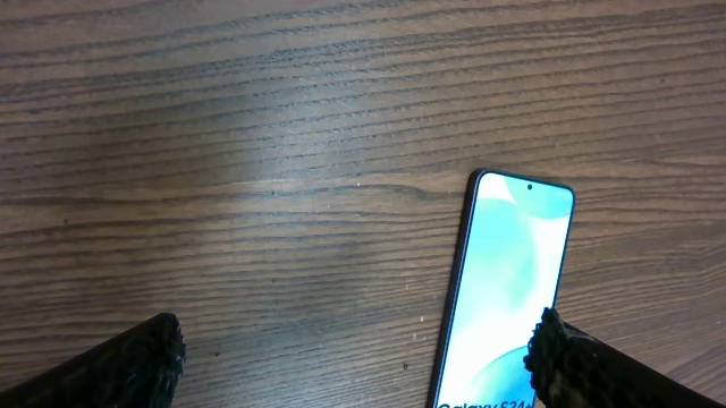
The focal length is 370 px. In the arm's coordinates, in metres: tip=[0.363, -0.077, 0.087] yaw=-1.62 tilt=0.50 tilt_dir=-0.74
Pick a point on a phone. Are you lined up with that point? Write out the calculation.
Phone: pixel (517, 207)
Where the gripper would land: (298, 257)
Error right in the image: about 0.128 m
Error up in the image: about 0.024 m
Image right, in the arm's axes = (cos(yaw), sin(yaw)) = (cos(-1.62), sin(-1.62)) = (-0.049, -0.999)
Image up, in the arm's axes = (-sin(yaw), cos(yaw)) = (0.999, -0.049)
Move = error right * image right + error up * image up = 0.128 * (-0.049, -0.999) + 0.024 * (0.999, -0.049) = (0.018, -0.129) m
Goal = tip + move = (0.363, -0.077) + (0.018, -0.129) = (0.381, -0.206) m
Distance to move = sqrt(0.018^2 + (-0.129)^2) = 0.130 m
Lined up (within 0.02 m)? 0.130 >= 0.02, so no
